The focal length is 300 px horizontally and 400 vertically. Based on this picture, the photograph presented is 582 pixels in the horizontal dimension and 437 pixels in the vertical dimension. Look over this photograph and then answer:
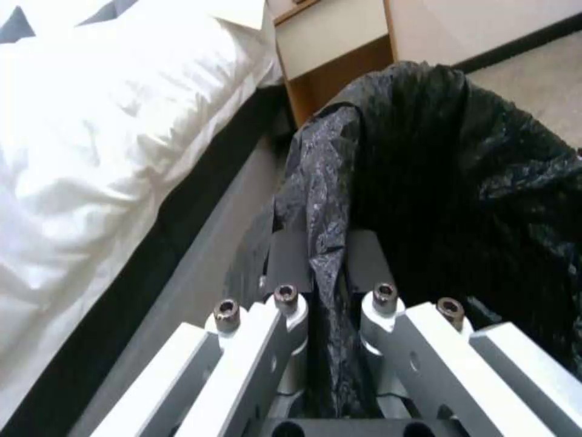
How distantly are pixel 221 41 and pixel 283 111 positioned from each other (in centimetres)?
62.6

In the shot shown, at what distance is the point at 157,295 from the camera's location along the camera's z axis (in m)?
0.557

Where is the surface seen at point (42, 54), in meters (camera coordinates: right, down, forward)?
(-0.359, -0.181, 0.426)

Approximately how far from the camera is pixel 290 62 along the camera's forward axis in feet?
3.550

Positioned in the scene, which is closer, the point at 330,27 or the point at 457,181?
the point at 457,181

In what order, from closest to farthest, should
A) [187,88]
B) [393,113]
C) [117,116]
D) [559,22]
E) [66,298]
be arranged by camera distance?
[393,113] < [66,298] < [117,116] < [187,88] < [559,22]

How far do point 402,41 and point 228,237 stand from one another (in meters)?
1.004

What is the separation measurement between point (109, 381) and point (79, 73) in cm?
35.8

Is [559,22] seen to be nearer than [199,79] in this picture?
No

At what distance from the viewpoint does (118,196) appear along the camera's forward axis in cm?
45.3

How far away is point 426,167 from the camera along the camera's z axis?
192 mm

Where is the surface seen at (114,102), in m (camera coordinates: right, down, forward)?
(-0.292, -0.146, 0.485)

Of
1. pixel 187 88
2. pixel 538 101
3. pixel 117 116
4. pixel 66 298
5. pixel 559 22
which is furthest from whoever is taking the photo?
pixel 559 22

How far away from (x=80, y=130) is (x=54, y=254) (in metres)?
0.144

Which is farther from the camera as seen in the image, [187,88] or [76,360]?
[187,88]

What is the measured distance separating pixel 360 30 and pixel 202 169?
0.642 m

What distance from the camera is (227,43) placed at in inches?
31.64

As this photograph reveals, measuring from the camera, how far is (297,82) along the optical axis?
3.805 ft

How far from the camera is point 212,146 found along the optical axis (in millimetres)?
762

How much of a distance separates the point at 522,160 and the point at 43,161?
49.8 centimetres

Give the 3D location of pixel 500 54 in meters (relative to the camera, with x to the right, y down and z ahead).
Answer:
(0.841, -0.505, 1.186)

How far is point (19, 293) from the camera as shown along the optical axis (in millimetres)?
329

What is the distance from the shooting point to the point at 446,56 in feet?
4.053
